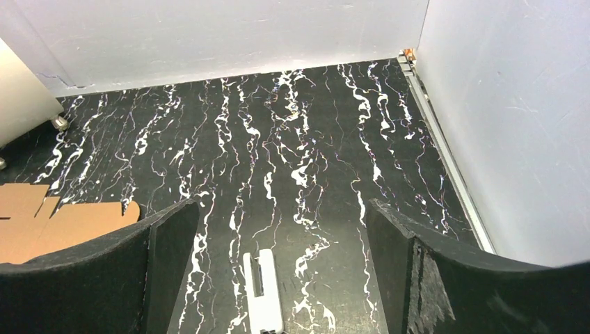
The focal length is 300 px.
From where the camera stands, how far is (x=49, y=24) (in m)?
0.59

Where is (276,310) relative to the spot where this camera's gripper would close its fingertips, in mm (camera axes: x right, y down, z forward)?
(-15, 150, 210)

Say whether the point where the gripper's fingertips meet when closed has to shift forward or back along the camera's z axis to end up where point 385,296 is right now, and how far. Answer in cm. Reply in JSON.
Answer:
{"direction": "back", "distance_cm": 3.0}

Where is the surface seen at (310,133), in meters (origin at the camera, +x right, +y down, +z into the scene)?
(0.027, -0.066, 0.555)

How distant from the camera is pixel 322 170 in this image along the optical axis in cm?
50.6

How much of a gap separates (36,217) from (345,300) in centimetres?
51.9

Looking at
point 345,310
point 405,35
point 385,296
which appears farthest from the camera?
point 405,35

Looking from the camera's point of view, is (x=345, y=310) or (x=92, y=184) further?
(x=92, y=184)

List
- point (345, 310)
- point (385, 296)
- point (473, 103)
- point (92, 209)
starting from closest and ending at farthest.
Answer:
point (385, 296) → point (345, 310) → point (473, 103) → point (92, 209)

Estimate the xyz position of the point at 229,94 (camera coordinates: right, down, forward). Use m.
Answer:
(-0.140, -0.160, 0.640)

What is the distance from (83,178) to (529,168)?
69.2 cm

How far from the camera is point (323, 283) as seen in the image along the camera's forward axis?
399 mm

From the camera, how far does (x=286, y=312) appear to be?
0.38 m

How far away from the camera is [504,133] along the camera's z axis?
40.3 centimetres

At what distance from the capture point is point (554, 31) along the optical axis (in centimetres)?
31.3

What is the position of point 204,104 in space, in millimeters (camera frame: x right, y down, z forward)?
(-190, -137, 630)

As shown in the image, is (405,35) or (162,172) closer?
(162,172)

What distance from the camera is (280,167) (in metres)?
0.52

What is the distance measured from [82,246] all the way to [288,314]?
339 mm

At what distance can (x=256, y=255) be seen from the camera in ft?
1.41

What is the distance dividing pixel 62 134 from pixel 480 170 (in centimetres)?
78.4

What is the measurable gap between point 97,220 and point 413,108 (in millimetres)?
585

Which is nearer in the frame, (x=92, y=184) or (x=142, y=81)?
(x=92, y=184)

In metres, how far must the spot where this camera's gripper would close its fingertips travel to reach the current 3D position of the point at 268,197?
0.34

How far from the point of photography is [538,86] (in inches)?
13.30

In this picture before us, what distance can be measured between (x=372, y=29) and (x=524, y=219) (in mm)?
456

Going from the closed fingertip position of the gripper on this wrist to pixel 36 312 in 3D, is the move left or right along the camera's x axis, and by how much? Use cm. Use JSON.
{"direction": "left", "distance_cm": 4.1}
